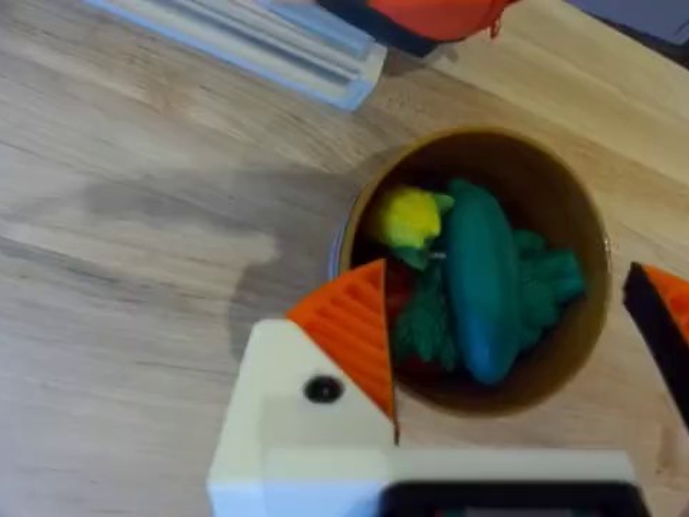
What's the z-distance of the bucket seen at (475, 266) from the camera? around 22.8 centimeters
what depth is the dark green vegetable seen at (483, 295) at around 22.5 centimeters
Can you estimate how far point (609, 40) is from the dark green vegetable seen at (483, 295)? around 26.8 centimeters
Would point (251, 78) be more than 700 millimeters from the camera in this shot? no
